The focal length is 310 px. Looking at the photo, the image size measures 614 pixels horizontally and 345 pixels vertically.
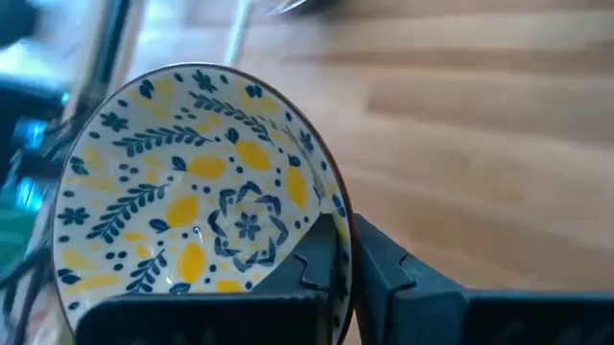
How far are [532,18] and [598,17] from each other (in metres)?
0.035

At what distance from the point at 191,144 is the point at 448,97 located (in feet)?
0.636

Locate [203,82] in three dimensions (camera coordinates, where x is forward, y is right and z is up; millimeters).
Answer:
(119, -42, 34)

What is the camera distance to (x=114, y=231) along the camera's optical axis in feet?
0.469

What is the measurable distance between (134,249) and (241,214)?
52 millimetres

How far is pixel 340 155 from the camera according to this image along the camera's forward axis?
0.286m

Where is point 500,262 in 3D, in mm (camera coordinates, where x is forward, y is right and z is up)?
(208, 126, -60)

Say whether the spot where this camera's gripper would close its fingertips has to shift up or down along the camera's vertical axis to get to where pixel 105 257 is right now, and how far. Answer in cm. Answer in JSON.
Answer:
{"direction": "down", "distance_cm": 1.9}

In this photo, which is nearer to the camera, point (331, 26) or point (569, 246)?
point (569, 246)

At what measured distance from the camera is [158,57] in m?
0.482

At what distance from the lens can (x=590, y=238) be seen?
0.607 feet

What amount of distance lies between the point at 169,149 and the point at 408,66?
0.669 feet

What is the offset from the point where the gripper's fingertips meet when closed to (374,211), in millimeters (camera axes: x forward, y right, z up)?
(151, 41, -14)

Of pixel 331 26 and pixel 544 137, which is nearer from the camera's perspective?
pixel 544 137

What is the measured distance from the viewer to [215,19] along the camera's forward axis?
41.7cm

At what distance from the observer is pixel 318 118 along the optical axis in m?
0.305

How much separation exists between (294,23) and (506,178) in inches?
10.17

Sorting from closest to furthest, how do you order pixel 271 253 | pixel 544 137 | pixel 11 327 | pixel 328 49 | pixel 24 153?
pixel 271 253, pixel 544 137, pixel 328 49, pixel 24 153, pixel 11 327

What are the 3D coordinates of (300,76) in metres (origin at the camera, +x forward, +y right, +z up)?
(0.323, -0.012, 0.100)

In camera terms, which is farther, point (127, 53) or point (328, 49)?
point (127, 53)

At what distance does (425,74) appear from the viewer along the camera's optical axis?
0.252 m

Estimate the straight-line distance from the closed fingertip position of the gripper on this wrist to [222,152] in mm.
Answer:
65

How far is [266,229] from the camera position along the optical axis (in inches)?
5.49

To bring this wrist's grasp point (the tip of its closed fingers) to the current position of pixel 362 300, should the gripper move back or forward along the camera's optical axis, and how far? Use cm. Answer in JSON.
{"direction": "back", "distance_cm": 2.7}

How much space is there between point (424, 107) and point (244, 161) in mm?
171

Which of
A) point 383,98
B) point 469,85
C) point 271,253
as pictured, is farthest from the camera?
point 383,98

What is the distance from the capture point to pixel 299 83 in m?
0.322
